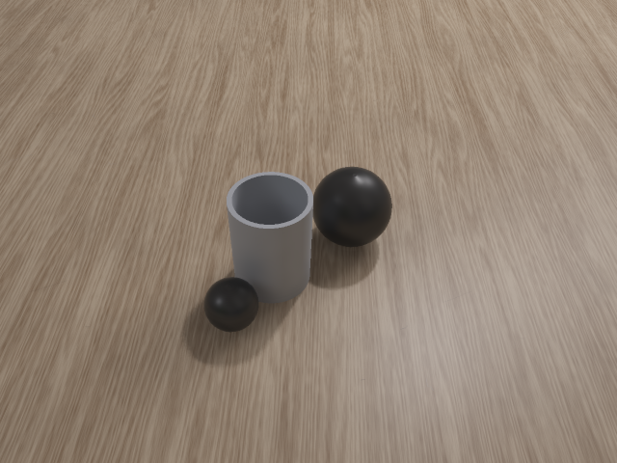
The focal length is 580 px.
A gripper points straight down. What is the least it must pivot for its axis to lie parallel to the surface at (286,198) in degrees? 1°
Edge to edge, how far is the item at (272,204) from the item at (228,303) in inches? 0.2 in
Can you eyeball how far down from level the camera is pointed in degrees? 44°
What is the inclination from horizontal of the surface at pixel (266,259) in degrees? 89°
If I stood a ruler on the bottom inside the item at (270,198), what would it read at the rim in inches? 2.9 in
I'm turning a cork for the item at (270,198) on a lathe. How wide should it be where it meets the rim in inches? 2.2 in
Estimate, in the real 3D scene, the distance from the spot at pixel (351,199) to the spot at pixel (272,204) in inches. 2.4 in
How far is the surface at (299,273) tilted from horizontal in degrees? 89°
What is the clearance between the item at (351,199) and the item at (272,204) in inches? 0.6 in
